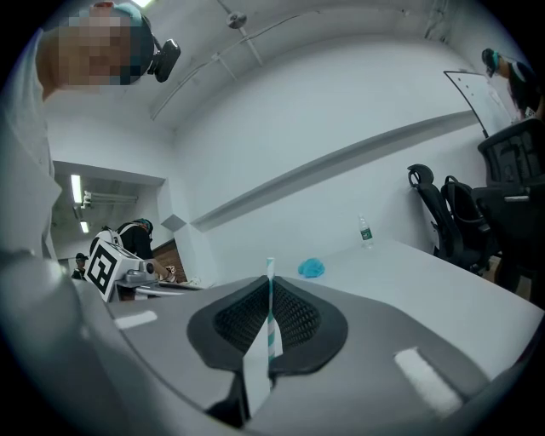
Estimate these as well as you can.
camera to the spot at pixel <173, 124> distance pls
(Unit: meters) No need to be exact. 1.5 m
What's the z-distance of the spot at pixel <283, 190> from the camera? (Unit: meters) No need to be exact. 1.2 m
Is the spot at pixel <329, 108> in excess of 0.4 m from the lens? Yep
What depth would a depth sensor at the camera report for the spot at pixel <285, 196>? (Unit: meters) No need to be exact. 1.2 m
